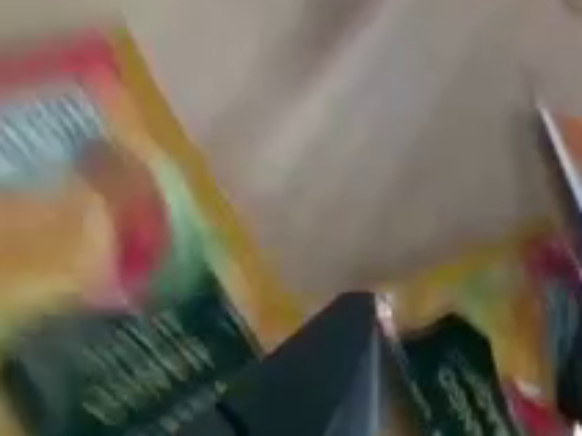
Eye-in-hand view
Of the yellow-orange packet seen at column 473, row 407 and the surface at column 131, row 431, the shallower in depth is the surface at column 131, row 431.
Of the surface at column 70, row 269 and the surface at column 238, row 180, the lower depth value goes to the surface at column 70, row 269.
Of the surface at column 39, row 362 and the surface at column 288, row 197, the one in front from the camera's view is the surface at column 39, row 362.
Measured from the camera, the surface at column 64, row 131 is 6.8 inches away.
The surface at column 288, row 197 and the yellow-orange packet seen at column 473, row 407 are 2.4 inches apart.
